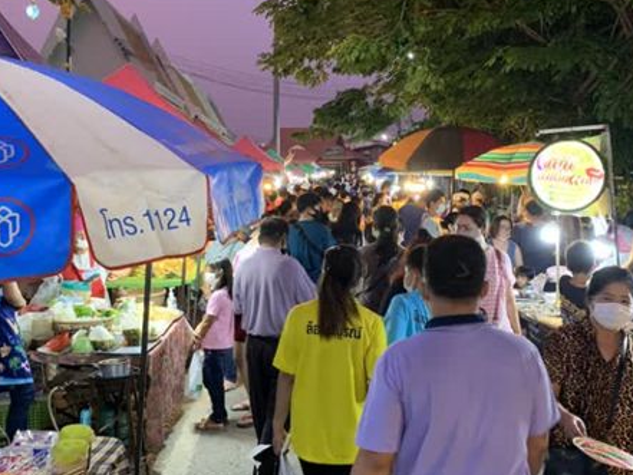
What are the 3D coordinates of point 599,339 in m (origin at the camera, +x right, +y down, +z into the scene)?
(1.31, 0.47, 3.16)

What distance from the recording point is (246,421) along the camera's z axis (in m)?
6.74

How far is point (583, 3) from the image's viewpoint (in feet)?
32.0

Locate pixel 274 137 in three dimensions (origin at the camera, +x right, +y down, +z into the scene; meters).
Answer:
(-2.32, -5.60, 38.70)

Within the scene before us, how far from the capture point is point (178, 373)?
23.0 feet

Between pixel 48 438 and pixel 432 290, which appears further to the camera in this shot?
pixel 48 438

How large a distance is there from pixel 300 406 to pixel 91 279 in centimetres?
501

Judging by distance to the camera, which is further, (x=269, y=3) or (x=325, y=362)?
(x=269, y=3)

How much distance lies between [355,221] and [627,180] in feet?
16.9

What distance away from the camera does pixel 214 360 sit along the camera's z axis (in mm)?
6682

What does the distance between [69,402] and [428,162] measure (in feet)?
25.0

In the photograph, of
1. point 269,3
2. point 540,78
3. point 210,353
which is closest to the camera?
point 210,353

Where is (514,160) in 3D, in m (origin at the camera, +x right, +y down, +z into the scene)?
(2.86, -1.11, 9.91)

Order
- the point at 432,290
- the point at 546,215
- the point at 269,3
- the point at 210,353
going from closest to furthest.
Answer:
the point at 432,290
the point at 210,353
the point at 546,215
the point at 269,3

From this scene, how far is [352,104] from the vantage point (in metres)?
16.3

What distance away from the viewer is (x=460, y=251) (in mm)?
2345

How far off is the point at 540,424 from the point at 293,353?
1583 millimetres

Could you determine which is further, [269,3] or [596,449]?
[269,3]

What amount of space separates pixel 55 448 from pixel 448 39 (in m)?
10.5

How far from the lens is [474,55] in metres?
12.2

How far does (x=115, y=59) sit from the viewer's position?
20106mm

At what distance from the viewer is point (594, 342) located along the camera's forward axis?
10.4 ft

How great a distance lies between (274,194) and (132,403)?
11745mm
